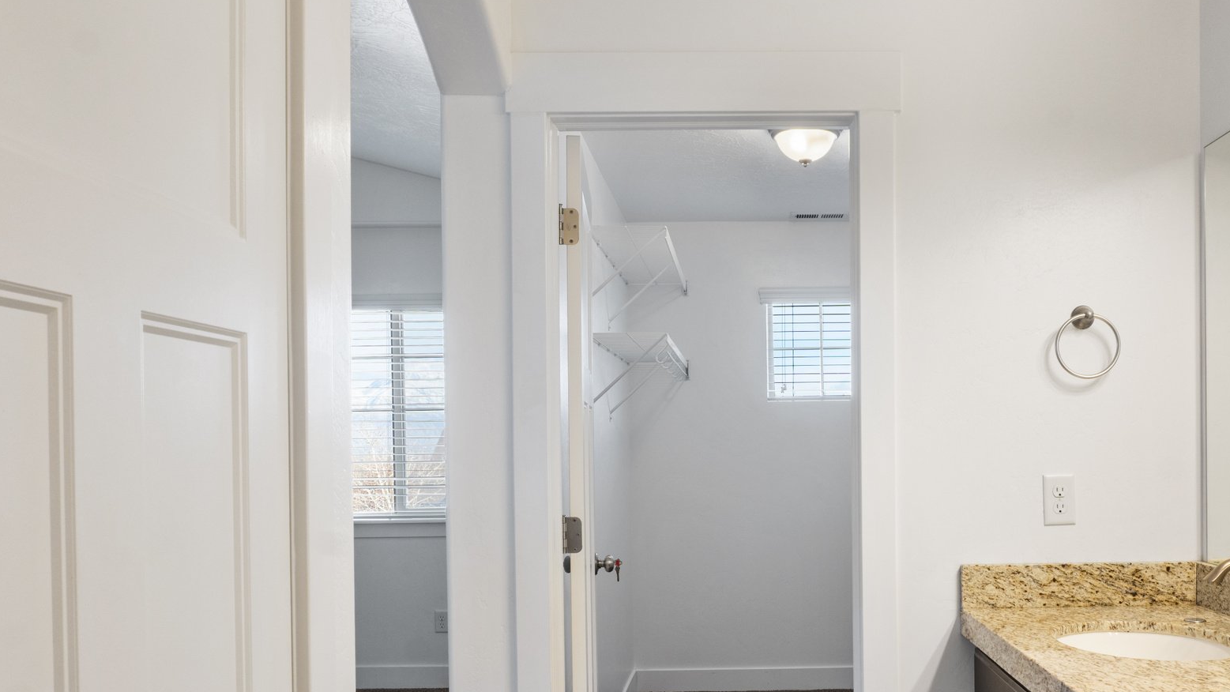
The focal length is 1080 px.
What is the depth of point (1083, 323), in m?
2.472
